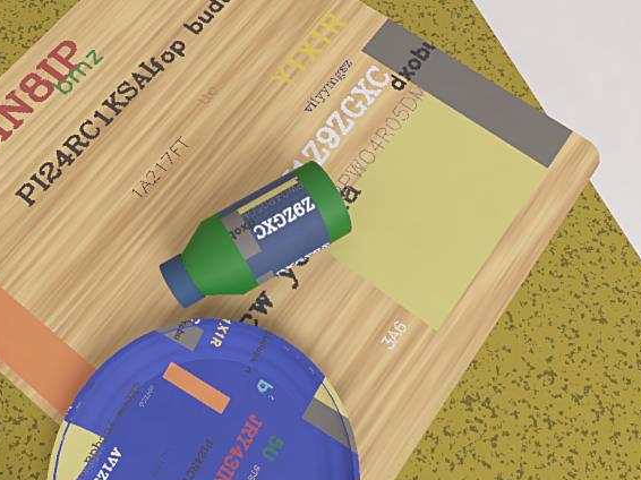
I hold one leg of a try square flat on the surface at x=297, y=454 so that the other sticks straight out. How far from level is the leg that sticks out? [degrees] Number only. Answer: 90
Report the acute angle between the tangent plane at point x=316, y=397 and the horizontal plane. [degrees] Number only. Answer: 25
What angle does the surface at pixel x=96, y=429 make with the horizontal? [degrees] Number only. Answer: 20
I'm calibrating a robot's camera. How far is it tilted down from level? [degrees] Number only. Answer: 74
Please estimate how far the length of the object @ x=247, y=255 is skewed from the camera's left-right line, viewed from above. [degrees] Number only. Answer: 32
